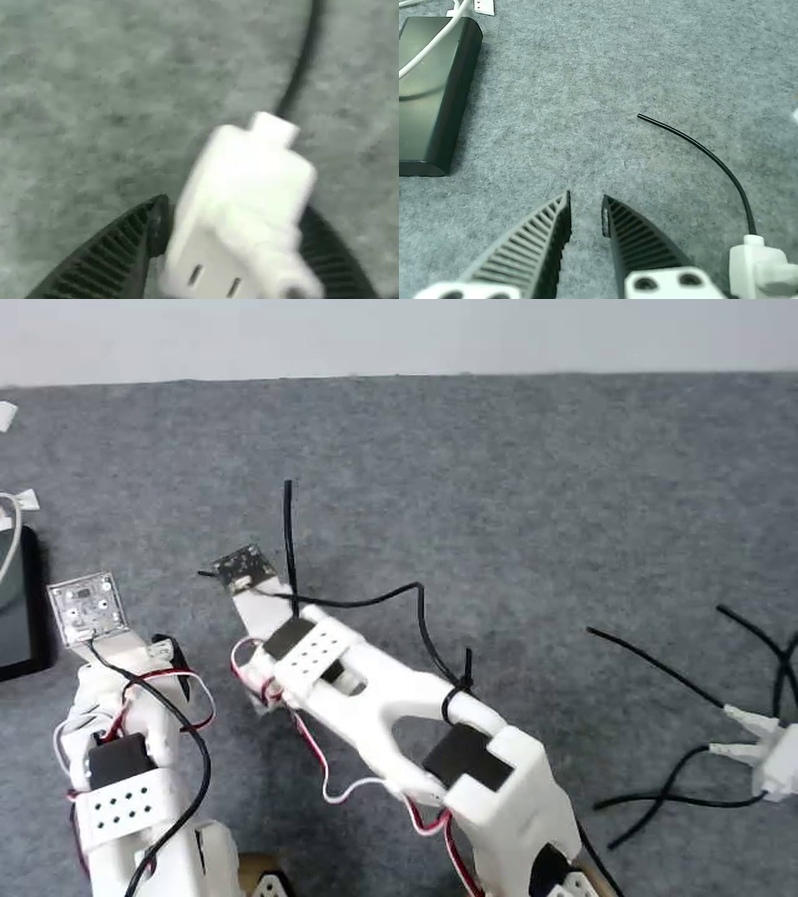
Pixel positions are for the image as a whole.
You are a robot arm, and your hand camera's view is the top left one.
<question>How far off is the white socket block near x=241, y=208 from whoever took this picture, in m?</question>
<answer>Maybe 0.090 m.</answer>
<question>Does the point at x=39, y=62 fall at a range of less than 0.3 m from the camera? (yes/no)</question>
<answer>Yes.</answer>
